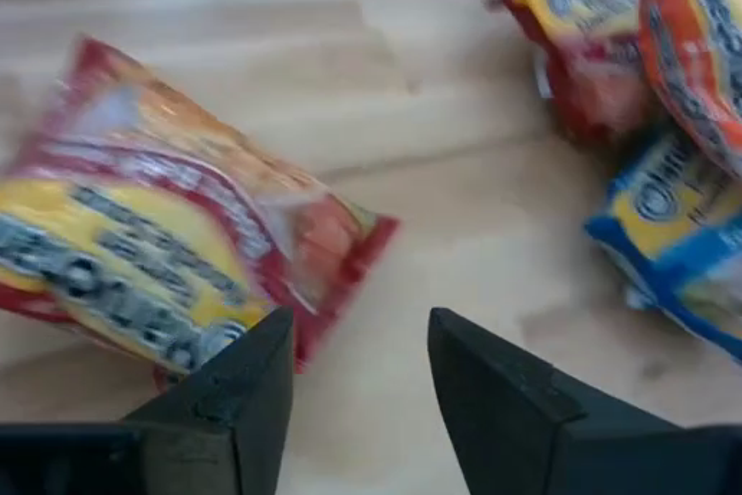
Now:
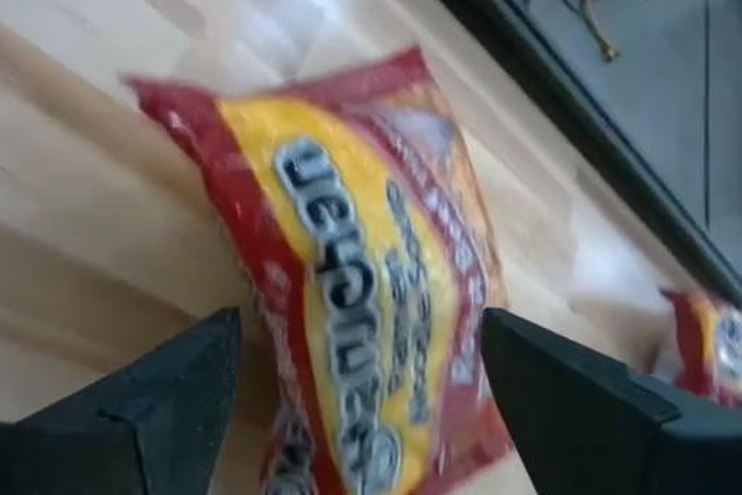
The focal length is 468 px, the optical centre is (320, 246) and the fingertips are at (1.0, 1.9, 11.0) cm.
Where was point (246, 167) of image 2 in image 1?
out of view
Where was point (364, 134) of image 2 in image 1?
[31, 172]
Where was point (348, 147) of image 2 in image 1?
[21, 193]
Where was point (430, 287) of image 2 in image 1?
[160, 226]
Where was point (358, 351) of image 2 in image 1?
[127, 307]
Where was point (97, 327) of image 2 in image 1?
[12, 403]
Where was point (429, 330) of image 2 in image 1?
[188, 249]
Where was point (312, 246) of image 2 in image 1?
[31, 276]
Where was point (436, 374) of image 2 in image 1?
[232, 265]
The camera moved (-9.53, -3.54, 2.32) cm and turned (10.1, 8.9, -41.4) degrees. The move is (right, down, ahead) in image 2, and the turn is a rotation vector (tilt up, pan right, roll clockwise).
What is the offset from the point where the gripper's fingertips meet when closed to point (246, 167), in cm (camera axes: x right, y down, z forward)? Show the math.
Same point in image 1: out of view, so can't triangulate
Depth ~ 9.8 cm
Right of the camera = (x - centre x) * depth / focal length = (246 - 320) * 9.8 / 468 = -1.5 cm
Down from the camera = (y - centre y) * depth / focal length = (167 - 246) * 9.8 / 468 = -1.7 cm
Offset = (right, down, depth) - fingertips = (-1.5, -1.7, 9.8) - (1.0, 1.9, 11.0) = (-2.5, -3.6, -1.2) cm
Is that point where the fingertips would close? no
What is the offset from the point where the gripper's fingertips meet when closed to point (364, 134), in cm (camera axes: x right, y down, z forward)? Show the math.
Same point in image 1: (31, 172)
Lens distortion: small
With the camera's turn undone = (31, 172) rotated by (-10.1, -8.9, 41.4) degrees = (48, 40)
Parallax in x = 48 - 364 = -316 px
Pixels from centre = 48 - 320 = -272 px
Depth = (focal length * move right - pixels from centre * move ahead) / parallax = (468 * (-9.53) - (-272) * 2.32) / (-316) = (-4460.04 - (-631.04)) / (-316) = -3829 / (-316) = 12.1 cm
Right of the camera = (x - centre x) * depth / focal length = (364 - 320) * 12.1 / 468 = 1.1 cm
Down from the camera = (y - centre y) * depth / focal length = (134 - 246) * 12.1 / 468 = -2.9 cm
Offset = (right, down, depth) - fingertips = (1.1, -2.9, 12.1) - (1.0, 1.9, 11.0) = (0.1, -4.8, 1.1) cm
Is that point where the fingertips would close? no
